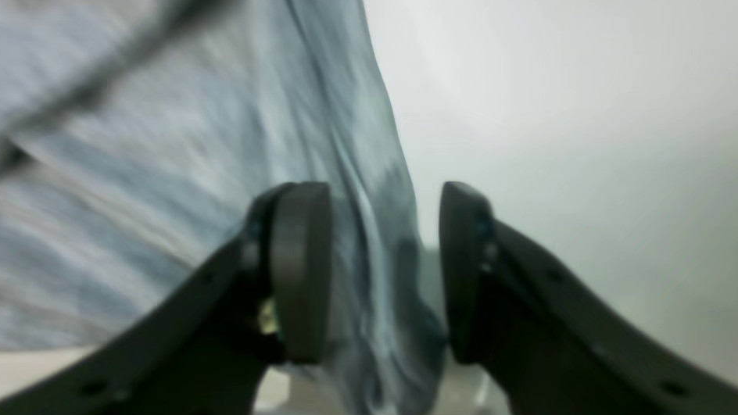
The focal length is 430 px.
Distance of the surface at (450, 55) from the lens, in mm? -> 137 mm.
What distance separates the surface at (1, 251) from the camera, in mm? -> 155 mm.
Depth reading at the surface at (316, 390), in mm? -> 161 mm.
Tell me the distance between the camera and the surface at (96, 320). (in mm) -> 154 mm.
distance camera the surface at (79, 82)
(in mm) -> 144 mm.
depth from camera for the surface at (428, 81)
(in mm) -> 139 mm.
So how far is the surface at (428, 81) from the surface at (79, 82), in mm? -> 108 mm.
